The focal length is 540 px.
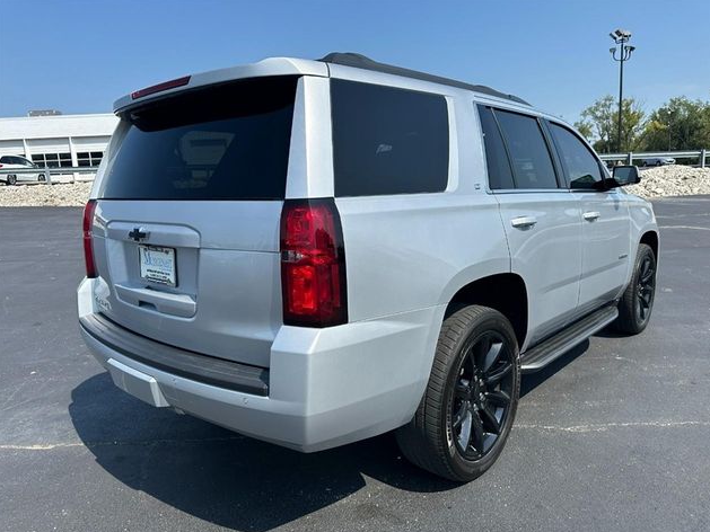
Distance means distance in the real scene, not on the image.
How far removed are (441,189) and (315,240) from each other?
0.87 metres

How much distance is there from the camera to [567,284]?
368cm

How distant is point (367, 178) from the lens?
2308mm

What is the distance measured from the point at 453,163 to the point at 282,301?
122cm

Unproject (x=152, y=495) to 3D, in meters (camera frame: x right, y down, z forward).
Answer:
(-1.04, 1.19, 2.80)

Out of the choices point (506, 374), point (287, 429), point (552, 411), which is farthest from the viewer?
point (552, 411)

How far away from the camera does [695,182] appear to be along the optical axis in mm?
22236

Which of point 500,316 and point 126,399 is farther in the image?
point 126,399

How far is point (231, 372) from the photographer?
2.25m

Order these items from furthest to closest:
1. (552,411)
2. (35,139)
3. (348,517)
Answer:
(35,139) → (552,411) → (348,517)

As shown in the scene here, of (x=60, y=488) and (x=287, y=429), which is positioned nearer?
(x=287, y=429)

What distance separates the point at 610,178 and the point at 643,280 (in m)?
1.50

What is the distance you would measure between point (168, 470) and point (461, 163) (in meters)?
2.32

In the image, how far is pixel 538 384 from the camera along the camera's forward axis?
408cm

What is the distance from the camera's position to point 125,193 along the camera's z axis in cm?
290

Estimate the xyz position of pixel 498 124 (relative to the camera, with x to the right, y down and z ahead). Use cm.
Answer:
(86, -85, 326)

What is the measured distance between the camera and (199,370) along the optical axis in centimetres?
233

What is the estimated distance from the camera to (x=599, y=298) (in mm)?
4291

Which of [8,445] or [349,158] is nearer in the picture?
[349,158]

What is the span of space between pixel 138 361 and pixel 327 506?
3.84 ft

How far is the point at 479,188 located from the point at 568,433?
5.42 feet

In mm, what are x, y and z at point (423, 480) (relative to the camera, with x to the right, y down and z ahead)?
(365, 1140, 2870)

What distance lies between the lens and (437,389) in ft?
8.24
